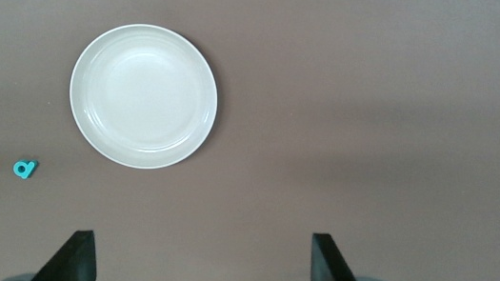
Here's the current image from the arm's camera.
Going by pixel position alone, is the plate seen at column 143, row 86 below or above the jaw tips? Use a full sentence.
In the 2D image, the plate seen at column 143, row 86 is above the jaw tips.
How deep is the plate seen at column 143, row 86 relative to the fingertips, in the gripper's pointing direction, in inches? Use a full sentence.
Along where the gripper points, the separation between its tips and the plate seen at column 143, row 86 is 14.0 in.
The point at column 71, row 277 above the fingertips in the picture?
No.
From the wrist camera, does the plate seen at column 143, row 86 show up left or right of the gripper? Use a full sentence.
Horizontally, the plate seen at column 143, row 86 is offset from the gripper to the left.
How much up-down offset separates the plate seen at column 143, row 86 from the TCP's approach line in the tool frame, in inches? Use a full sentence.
In the eye-in-hand camera, the up/down gap between the gripper's aim and the plate seen at column 143, row 86 is 1.9 in up.
